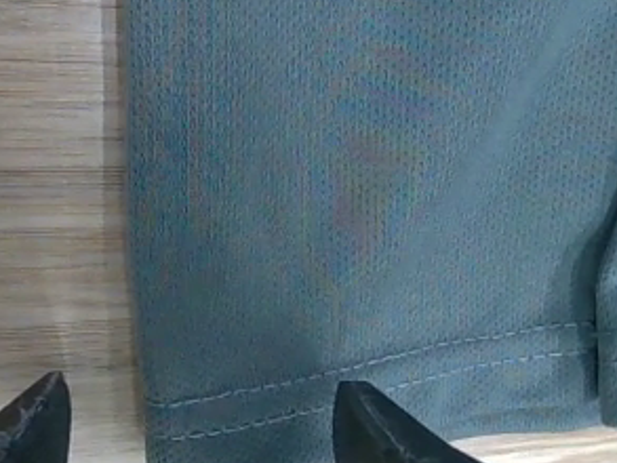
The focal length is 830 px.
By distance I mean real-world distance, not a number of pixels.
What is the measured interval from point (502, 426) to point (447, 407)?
1.7 centimetres

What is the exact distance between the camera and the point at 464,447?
0.617ft

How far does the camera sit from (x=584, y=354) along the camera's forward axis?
191 mm

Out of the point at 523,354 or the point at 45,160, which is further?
the point at 523,354

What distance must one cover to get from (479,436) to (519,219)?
5.1 centimetres

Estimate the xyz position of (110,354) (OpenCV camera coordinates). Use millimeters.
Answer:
(-36, 23, 148)

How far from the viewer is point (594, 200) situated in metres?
0.181

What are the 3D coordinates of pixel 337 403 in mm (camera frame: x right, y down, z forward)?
(5, 31, 150)

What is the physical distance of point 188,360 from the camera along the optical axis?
0.499 ft

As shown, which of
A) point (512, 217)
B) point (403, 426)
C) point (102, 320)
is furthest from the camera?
point (512, 217)

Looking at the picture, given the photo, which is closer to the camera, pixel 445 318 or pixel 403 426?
pixel 403 426

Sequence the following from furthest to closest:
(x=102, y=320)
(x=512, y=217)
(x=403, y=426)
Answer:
(x=512, y=217) → (x=102, y=320) → (x=403, y=426)

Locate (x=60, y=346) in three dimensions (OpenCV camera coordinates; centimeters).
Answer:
(-4.5, 2.1, 14.4)

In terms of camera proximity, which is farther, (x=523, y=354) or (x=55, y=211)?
(x=523, y=354)

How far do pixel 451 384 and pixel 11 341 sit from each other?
93 millimetres

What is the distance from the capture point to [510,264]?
17.7 cm

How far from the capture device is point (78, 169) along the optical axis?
13.7 cm

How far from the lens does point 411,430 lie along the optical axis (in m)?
0.117

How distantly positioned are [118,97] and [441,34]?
0.196ft

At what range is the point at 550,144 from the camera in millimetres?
172

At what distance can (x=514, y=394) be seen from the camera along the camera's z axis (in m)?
0.188

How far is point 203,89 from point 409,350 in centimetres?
7.0

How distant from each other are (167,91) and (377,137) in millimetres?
41
